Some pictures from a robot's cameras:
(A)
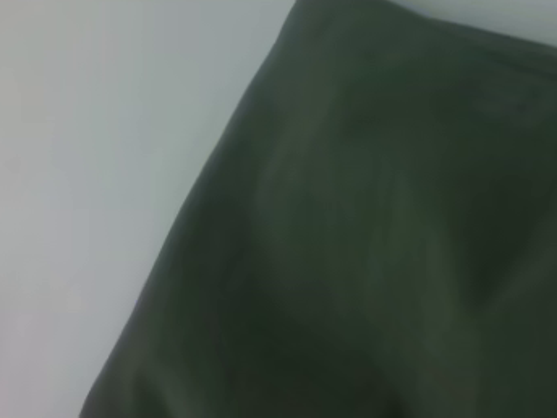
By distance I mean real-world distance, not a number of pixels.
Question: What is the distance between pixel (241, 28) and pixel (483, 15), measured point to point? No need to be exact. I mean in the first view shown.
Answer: About 5 inches, straight-line.

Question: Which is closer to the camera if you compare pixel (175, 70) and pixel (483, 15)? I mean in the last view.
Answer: Going with pixel (483, 15).

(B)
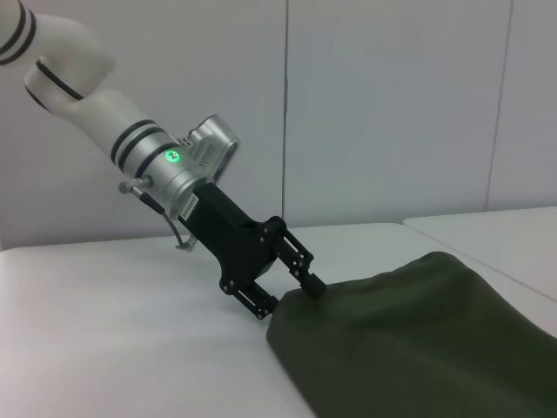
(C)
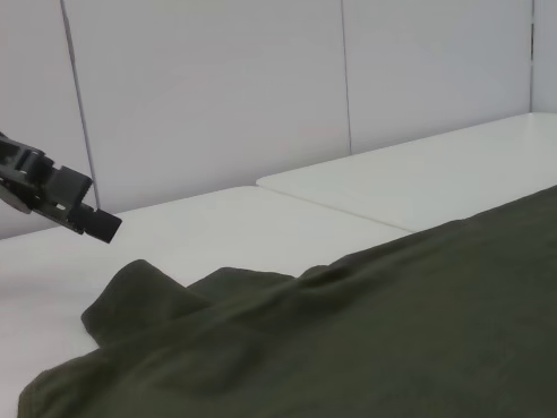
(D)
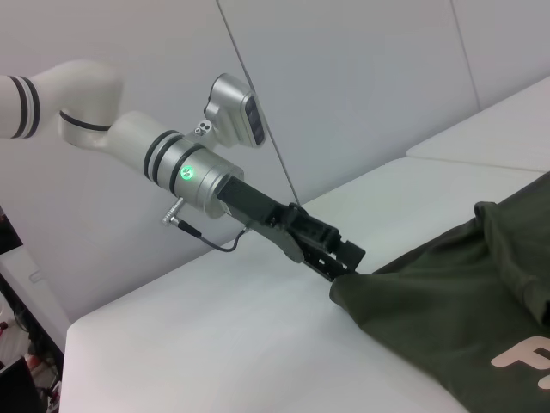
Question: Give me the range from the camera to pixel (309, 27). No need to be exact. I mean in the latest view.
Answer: Approximately 32 inches.

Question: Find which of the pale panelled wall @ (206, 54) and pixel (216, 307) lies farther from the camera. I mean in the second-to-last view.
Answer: The pale panelled wall @ (206, 54), by depth.

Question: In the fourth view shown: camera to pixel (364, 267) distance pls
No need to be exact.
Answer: Around 22 inches.

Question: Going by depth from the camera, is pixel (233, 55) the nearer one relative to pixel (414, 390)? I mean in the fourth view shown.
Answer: nope

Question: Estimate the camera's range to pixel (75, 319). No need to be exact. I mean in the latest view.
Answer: Pixel (75, 319) sits about 31 inches away.

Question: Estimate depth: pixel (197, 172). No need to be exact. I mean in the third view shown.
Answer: 35 inches or so.

